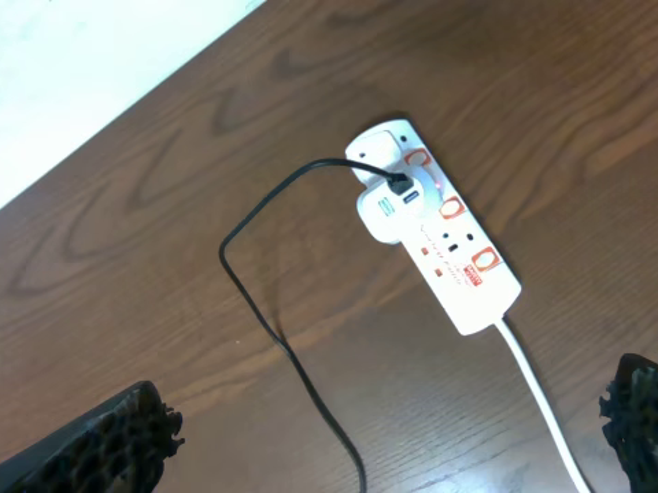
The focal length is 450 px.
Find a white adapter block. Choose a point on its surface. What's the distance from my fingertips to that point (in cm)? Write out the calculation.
Where the fingertips would meet: at (372, 407), depth ≈ 9.5 cm
White adapter block: at (427, 221), depth ≈ 38.3 cm
Ahead = object depth − fingertip depth = 38.3 − 9.5 = 28.8 cm
Right of the fingertips ≈ 4.7 cm
Down from the fingertips ≈ -5.5 cm
Distance = √(ahead² + right² + down²) = √(28.8² + 4.7² + (-5.5)²) = 29.7 cm
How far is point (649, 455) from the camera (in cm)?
7.4
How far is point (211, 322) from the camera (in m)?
0.468
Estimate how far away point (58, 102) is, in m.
0.470
